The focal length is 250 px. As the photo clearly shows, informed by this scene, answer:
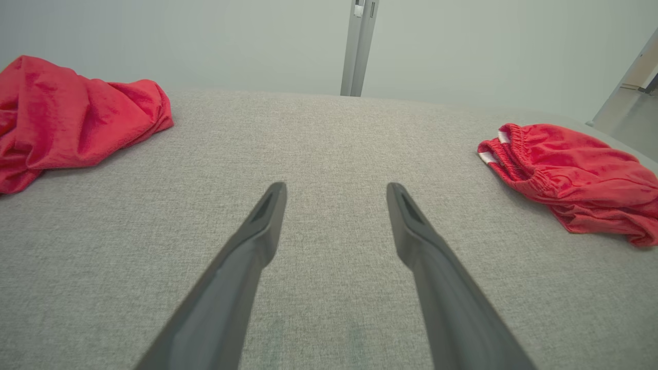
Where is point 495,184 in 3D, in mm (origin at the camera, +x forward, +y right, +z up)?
(261, 175, -7)

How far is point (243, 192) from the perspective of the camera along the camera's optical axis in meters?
0.213

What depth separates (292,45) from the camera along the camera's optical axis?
0.647 metres

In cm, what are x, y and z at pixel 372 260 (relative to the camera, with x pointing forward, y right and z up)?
(18.0, 3.2, -5.9)

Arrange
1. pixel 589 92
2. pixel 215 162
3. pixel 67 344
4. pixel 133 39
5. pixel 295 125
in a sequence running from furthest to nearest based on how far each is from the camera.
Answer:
1. pixel 589 92
2. pixel 133 39
3. pixel 295 125
4. pixel 215 162
5. pixel 67 344

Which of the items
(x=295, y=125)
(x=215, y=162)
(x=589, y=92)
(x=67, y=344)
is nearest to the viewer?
(x=67, y=344)

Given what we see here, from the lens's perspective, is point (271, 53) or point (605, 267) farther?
point (271, 53)

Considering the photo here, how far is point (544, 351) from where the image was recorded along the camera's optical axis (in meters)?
0.146

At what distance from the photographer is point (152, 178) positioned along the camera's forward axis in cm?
21.3

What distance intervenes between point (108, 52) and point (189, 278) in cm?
68.8

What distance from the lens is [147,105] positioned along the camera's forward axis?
25.7 centimetres

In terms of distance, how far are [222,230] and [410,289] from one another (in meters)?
0.138

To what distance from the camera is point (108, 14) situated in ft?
1.695

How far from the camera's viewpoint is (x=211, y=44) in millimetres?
603

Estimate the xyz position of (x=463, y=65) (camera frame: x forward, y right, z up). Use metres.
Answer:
(0.749, 0.408, 0.340)

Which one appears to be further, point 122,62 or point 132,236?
point 122,62

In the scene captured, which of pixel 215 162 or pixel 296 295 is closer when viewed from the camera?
pixel 296 295

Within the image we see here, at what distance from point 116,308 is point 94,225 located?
0.229 feet

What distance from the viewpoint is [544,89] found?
0.813 meters

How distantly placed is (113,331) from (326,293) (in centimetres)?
12.0

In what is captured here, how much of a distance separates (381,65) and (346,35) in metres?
0.136

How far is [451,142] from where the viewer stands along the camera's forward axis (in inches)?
12.63

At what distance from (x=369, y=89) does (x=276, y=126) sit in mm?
546
